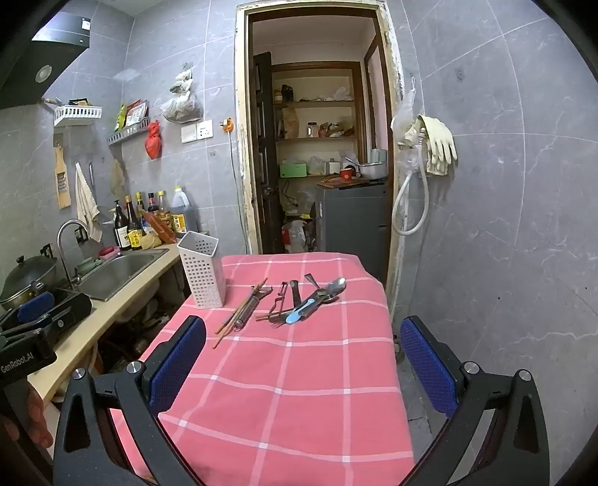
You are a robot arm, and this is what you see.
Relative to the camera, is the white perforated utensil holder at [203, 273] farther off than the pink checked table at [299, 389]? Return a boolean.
True
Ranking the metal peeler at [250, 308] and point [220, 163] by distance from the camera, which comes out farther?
Point [220, 163]
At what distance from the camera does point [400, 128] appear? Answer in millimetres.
830 mm
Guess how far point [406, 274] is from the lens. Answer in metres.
1.113 m
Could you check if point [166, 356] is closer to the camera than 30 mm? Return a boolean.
False
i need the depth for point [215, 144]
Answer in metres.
0.932 m
